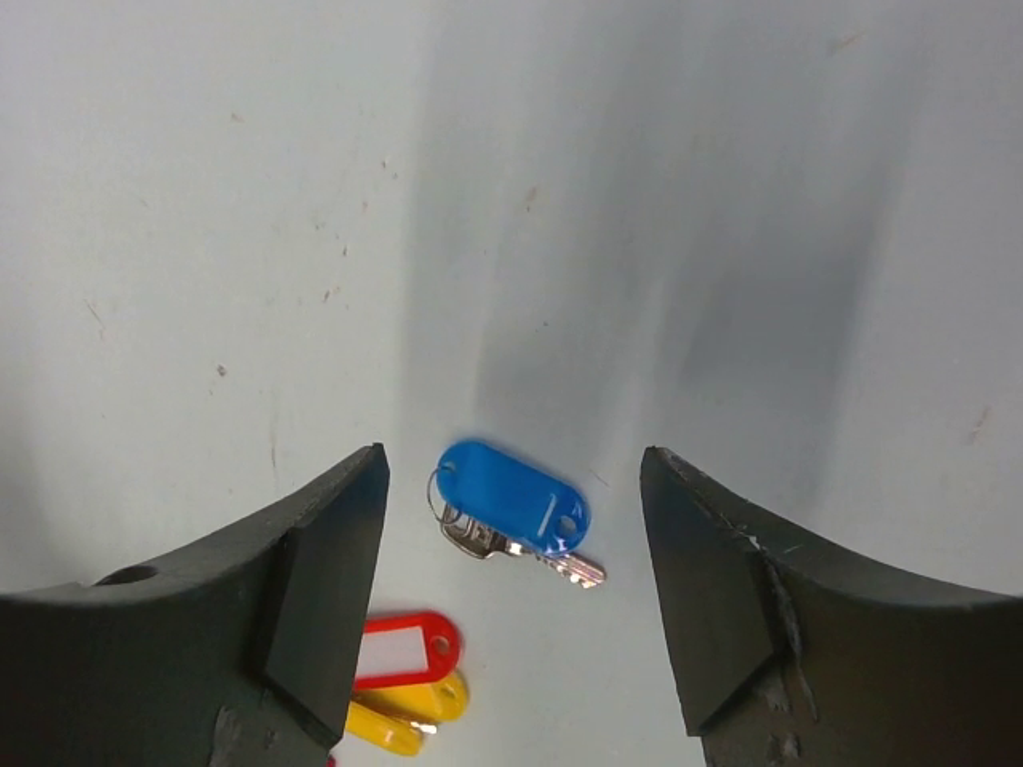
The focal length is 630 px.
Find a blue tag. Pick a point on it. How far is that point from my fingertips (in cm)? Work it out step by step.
Where the fingertips would meet: at (513, 458), depth ≈ 14.9 cm
Blue tag: at (517, 499), depth ≈ 18.1 cm
Forward = object depth - fingertip depth = 18.1 - 14.9 = 3.2 cm
Right of the fingertips ≈ 0.1 cm
Down from the fingertips ≈ 1.5 cm
Distance = √(forward² + right² + down²) = √(3.2² + 0.1² + 1.5²) = 3.5 cm
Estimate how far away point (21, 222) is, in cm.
25.4
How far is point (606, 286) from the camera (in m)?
0.16
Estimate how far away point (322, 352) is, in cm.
20.5
